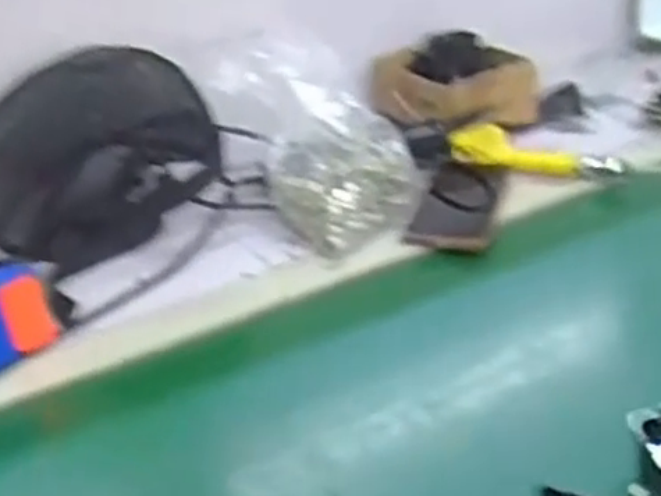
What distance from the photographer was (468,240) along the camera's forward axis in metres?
0.850

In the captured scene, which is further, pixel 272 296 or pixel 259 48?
pixel 259 48

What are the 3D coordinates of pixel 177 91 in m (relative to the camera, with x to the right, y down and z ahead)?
(-0.140, -0.144, 0.842)

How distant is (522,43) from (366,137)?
0.744 metres

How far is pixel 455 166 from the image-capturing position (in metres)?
0.996

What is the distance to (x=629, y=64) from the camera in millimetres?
1262

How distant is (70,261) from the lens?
0.820 metres

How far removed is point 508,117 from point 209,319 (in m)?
0.441

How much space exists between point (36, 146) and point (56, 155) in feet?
0.070

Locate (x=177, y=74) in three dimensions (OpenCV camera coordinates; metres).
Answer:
(-0.139, -0.157, 0.832)

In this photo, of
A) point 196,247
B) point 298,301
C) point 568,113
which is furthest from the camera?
point 568,113

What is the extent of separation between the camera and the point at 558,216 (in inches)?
34.31

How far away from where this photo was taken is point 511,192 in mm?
917

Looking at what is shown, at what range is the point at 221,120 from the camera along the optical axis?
846mm

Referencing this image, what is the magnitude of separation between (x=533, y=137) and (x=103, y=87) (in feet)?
1.602

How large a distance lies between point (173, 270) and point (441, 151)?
33.1cm

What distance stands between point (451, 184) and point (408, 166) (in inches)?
5.30

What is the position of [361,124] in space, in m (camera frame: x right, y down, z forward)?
(0.030, -0.121, 0.910)

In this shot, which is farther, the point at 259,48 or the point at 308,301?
the point at 259,48

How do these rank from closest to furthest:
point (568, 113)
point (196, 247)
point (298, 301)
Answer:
1. point (298, 301)
2. point (196, 247)
3. point (568, 113)

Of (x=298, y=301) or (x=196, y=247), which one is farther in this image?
(x=196, y=247)

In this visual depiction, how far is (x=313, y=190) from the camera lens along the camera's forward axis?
849 millimetres

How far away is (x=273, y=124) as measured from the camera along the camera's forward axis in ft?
2.829
